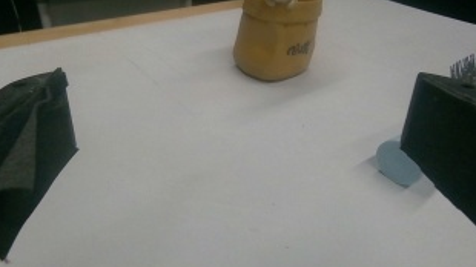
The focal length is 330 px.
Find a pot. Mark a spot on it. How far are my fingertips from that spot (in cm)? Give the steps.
Where the fingertips would meet: pixel (236, 90), depth ≈ 10.8 cm
Pot: pixel (278, 32), depth ≈ 30.4 cm
Forward = object depth − fingertip depth = 30.4 − 10.8 = 19.6 cm
Right of the fingertips ≈ 4.7 cm
Down from the fingertips ≈ -6.1 cm
Total distance = √(forward² + right² + down²) = √(19.6² + 4.7² + (-6.1)²) = 21.1 cm
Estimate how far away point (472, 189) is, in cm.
7.6
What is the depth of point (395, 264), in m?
0.170
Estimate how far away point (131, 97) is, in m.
0.293
